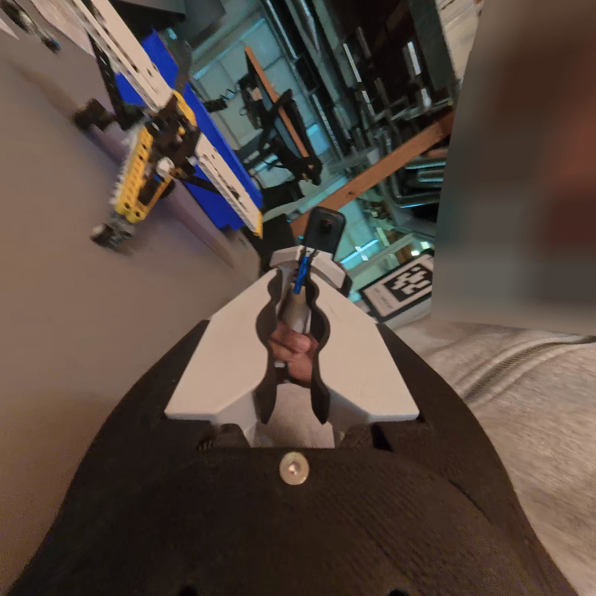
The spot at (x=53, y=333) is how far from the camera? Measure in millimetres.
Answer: 124
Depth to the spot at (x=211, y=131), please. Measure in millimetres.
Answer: 418
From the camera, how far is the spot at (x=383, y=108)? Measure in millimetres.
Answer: 3907
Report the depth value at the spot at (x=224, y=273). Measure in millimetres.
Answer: 383
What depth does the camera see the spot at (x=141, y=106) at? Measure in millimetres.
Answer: 245
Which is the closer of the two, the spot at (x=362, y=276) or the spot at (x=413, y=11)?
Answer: spot at (x=413, y=11)
